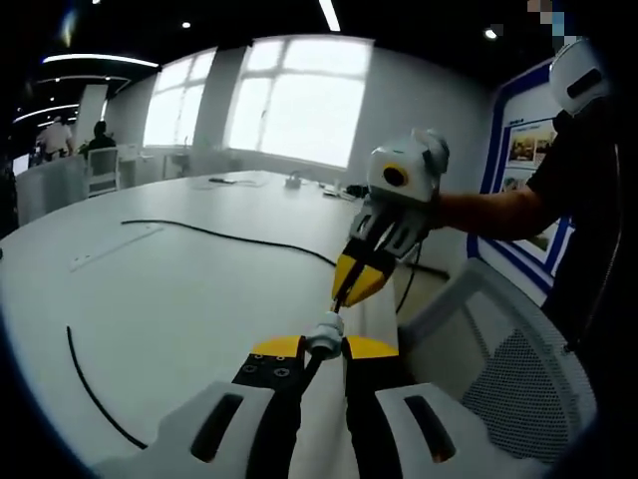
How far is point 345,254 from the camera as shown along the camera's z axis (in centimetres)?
22.5

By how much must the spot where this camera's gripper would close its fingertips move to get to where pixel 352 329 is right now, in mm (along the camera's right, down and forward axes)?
(40, 72, 177)

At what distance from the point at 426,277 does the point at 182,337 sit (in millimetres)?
2709

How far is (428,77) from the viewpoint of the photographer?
171.3 cm

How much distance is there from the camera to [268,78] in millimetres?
2152

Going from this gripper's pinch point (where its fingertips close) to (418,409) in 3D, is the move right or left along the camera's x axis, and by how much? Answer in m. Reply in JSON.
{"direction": "right", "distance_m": 0.027}

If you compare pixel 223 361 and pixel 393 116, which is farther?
pixel 393 116

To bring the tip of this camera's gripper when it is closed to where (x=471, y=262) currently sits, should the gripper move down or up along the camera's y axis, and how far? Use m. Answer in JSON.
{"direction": "up", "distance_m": 0.029}

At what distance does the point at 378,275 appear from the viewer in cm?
19.8

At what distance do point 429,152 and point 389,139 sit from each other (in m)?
2.319

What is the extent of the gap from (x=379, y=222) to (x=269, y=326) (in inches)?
7.69

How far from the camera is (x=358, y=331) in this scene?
29.0 cm

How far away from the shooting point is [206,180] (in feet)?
3.532

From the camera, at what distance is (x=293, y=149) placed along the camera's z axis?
2438 millimetres

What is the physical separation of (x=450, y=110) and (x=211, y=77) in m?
3.385

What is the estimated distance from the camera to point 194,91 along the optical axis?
234.8cm

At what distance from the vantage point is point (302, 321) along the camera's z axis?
28.8 cm

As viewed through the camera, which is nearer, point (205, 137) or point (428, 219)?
point (428, 219)

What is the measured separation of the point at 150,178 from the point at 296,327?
12.017 feet

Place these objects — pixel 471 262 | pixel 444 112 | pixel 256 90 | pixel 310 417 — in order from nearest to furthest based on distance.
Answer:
pixel 310 417 → pixel 471 262 → pixel 444 112 → pixel 256 90

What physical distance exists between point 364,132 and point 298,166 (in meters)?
0.899

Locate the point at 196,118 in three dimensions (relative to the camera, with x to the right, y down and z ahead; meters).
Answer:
(-1.976, -1.937, 2.461)

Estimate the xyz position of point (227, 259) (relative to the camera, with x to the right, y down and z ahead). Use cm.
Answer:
(-18.9, 3.6, 38.8)

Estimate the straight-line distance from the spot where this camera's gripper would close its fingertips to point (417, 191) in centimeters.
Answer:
16.3

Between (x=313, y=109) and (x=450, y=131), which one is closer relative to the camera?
(x=450, y=131)

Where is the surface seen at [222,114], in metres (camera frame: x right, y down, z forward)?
(-1.433, -1.825, 2.377)

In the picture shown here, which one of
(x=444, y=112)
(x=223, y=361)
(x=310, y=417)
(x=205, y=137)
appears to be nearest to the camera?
(x=310, y=417)
